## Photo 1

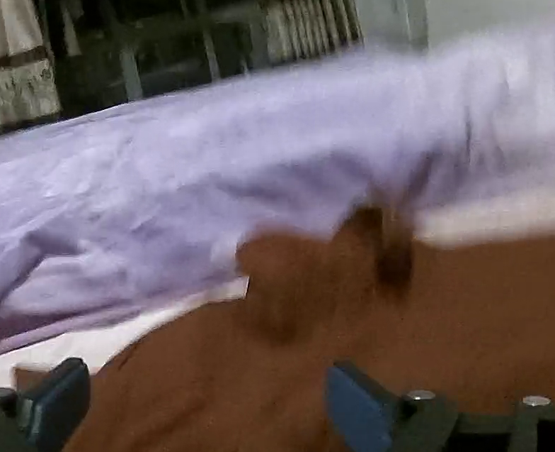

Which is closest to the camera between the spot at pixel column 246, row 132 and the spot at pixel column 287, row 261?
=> spot at pixel column 287, row 261
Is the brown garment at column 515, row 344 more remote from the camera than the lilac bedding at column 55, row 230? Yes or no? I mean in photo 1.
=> No
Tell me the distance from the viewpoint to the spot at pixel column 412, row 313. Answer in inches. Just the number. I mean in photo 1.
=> 11.0
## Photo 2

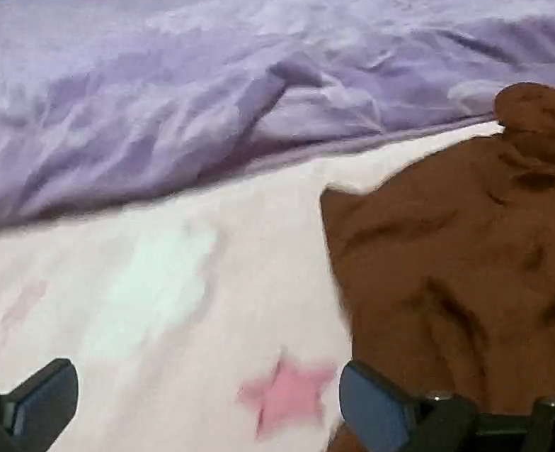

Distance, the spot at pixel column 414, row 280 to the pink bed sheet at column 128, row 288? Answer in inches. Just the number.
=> 7.8
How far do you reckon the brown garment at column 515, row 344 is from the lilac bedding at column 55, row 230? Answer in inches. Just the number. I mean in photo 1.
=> 13.9
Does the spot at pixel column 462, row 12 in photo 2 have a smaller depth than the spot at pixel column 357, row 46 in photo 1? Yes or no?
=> Yes
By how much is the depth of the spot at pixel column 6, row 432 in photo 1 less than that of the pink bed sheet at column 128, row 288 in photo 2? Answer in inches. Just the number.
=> 11.2
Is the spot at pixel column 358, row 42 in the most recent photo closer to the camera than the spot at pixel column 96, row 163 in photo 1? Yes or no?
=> Yes
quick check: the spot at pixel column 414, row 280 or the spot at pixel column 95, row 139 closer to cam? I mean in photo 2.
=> spot at pixel column 414, row 280
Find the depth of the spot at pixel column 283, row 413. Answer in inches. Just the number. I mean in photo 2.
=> 10.1
